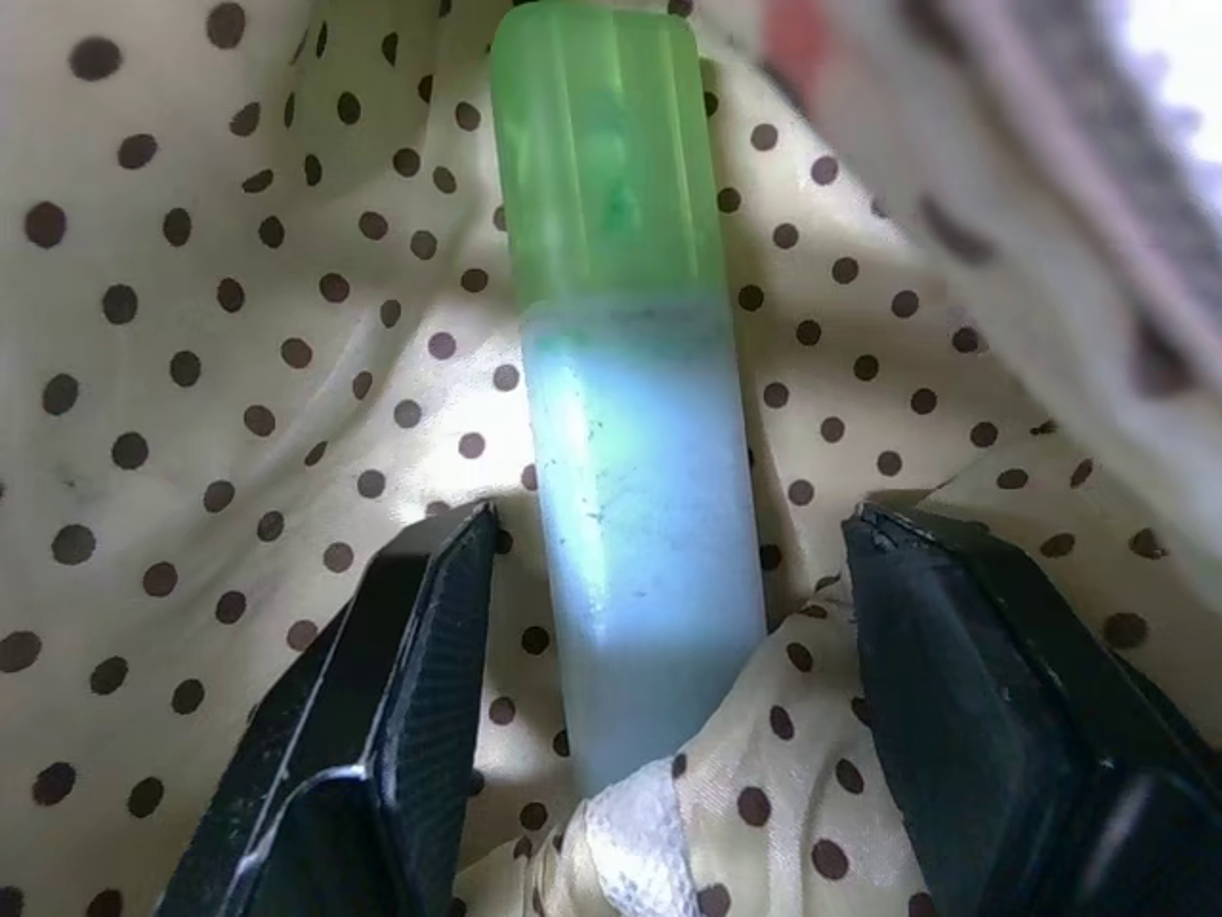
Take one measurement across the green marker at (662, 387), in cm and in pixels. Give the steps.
Real span ≈ 2.6 cm
Edges: (529, 403), (738, 378)
Span in the image = √((738 - 529)² + (403 - 378)²) = 210 px
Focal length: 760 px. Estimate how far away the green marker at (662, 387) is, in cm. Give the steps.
Depth = focal length · real span / span in the image = 760 · 2.6 / 210 = 9.4 cm
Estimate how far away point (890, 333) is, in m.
0.106
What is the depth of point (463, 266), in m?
0.107
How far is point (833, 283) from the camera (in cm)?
10.7
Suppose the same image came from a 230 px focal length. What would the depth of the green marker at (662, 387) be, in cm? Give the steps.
Depth = focal length · real span / span in the image = 230 · 2.6 / 210 = 2.8 cm
